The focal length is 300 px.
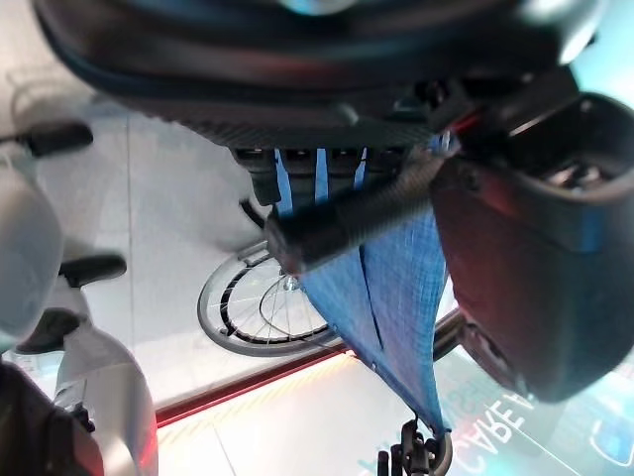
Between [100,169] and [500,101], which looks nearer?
[500,101]

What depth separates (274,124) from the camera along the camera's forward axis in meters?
0.066

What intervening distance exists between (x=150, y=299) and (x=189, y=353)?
0.237 meters

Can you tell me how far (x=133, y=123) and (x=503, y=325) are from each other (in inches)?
32.34

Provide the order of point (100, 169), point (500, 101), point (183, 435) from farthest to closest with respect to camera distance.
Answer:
point (183, 435) → point (100, 169) → point (500, 101)

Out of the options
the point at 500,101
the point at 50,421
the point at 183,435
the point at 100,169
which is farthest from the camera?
the point at 183,435

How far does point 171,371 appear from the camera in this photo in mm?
936

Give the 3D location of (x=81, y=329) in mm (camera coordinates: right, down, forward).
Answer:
(-390, 129, 461)

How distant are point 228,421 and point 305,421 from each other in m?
0.293

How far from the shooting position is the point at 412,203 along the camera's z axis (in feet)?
0.356

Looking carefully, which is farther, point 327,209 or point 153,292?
point 153,292

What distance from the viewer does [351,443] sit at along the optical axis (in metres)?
1.124

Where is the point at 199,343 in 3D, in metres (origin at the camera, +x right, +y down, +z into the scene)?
(-0.429, 0.311, 0.962)

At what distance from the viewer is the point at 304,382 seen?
1355mm

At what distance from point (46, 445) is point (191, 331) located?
771 millimetres

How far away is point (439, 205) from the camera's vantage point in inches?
2.78

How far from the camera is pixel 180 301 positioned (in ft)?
2.883

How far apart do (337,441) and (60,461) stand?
1.096m

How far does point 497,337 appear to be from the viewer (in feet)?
0.218

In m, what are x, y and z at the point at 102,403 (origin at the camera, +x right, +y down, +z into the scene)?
(-0.259, 0.176, 0.333)

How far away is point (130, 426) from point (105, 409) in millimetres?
34

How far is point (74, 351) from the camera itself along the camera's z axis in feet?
1.331

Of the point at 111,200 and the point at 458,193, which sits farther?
the point at 111,200
